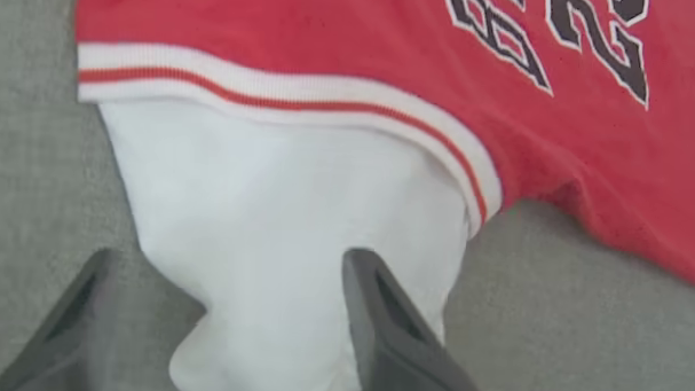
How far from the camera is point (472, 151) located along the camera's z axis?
184 mm

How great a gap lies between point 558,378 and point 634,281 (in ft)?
0.21

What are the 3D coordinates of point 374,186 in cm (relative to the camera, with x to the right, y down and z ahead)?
(0.7, -0.3, 16.1)

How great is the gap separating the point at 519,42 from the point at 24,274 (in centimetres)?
21.5

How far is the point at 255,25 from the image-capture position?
0.17m

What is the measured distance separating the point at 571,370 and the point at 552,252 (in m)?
0.05

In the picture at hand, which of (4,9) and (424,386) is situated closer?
(424,386)

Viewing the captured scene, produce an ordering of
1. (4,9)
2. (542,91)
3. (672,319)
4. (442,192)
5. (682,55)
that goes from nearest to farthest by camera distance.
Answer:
(4,9), (442,192), (542,91), (672,319), (682,55)

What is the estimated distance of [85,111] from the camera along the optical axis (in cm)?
14.0

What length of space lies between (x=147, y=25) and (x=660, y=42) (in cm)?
29.6

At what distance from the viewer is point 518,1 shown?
26.2 centimetres

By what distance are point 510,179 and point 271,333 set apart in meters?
0.11

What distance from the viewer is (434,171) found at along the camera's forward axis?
17.5 centimetres

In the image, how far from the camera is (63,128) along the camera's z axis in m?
0.14

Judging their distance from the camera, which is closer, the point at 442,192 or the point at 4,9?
the point at 4,9

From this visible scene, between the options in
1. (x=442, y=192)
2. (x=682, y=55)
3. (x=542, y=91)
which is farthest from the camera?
(x=682, y=55)

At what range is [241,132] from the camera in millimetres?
156

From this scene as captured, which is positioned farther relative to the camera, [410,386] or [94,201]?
[94,201]

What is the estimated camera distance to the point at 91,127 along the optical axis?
0.463 ft

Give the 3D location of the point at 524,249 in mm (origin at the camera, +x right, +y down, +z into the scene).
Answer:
(68, 21, 241)

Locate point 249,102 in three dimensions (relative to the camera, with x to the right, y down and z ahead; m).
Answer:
(-0.028, -0.026, 0.158)

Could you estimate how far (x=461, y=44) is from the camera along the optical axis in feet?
0.74
